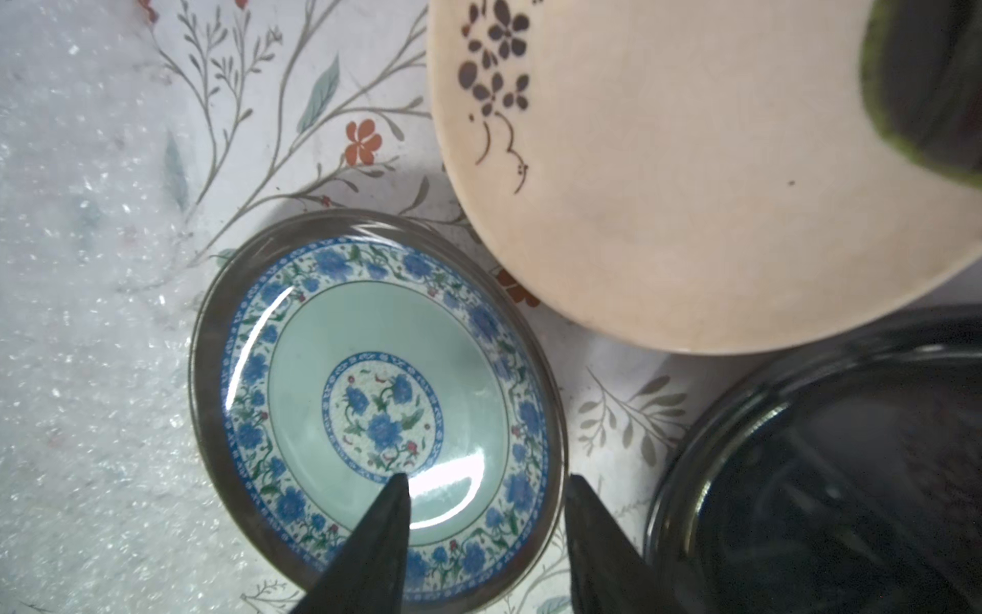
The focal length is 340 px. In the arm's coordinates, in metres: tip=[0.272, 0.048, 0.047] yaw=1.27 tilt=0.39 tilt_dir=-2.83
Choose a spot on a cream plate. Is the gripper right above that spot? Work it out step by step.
Cream plate: pixel (691, 185)
Spot straight below the gripper: (509, 435)
Gap right in the image ~ 0.054 m
Gap up in the image ~ 0.082 m
Image right, in the arm's axes = (cos(yaw), sin(yaw)) = (cos(1.27), sin(1.27)) = (0.296, 0.955)
Image up, in the arm's axes = (-sin(yaw), cos(yaw)) = (-0.955, 0.296)
Move = gap right * image right + gap up * image up = 0.054 * (0.296, 0.955) + 0.082 * (-0.955, 0.296) = (-0.062, 0.076) m
Target = tip + move = (0.272, 0.048) + (-0.062, 0.076) = (0.210, 0.124) m
Length of the move = sqrt((-0.062)**2 + 0.076**2) = 0.098 m
Lined up (within 0.02 m)? 0.098 >= 0.02, so no
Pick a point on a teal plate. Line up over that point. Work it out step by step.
Teal plate: pixel (372, 382)
Spot straight below the gripper: (509, 435)
Gap right in the image ~ -0.057 m
Gap up in the image ~ 0.014 m
Image right, in the arm's axes = (cos(yaw), sin(yaw)) = (cos(1.27), sin(1.27)) = (0.296, 0.955)
Image up, in the arm's axes = (-sin(yaw), cos(yaw)) = (-0.955, 0.296)
Move = gap right * image right + gap up * image up = -0.057 * (0.296, 0.955) + 0.014 * (-0.955, 0.296) = (-0.030, -0.050) m
Target = tip + move = (0.272, 0.048) + (-0.030, -0.050) = (0.242, -0.002) m
Length of the move = sqrt((-0.030)**2 + (-0.050)**2) = 0.058 m
Already lined up (within 0.02 m)? 0.058 >= 0.02, so no
